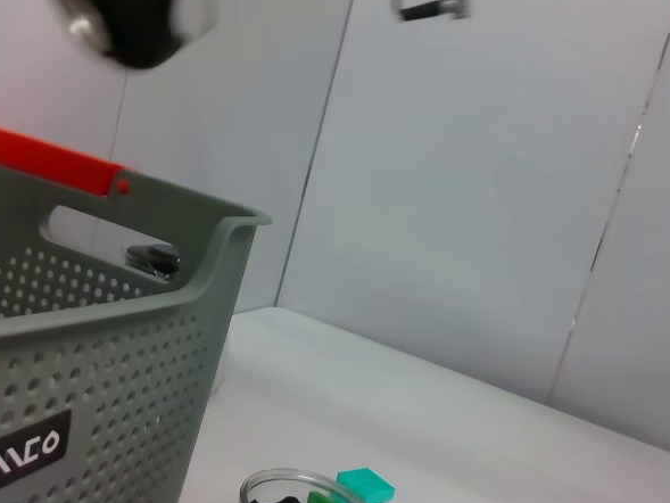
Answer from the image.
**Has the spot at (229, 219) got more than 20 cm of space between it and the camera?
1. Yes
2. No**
1

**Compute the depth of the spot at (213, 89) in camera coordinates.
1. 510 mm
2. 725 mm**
2

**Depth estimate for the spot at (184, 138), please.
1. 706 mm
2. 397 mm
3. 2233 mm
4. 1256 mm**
1

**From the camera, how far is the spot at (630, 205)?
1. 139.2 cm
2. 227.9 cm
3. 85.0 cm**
3

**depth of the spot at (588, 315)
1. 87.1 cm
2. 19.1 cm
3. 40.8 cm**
1

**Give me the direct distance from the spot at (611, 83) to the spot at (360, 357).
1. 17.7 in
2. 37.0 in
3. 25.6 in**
1

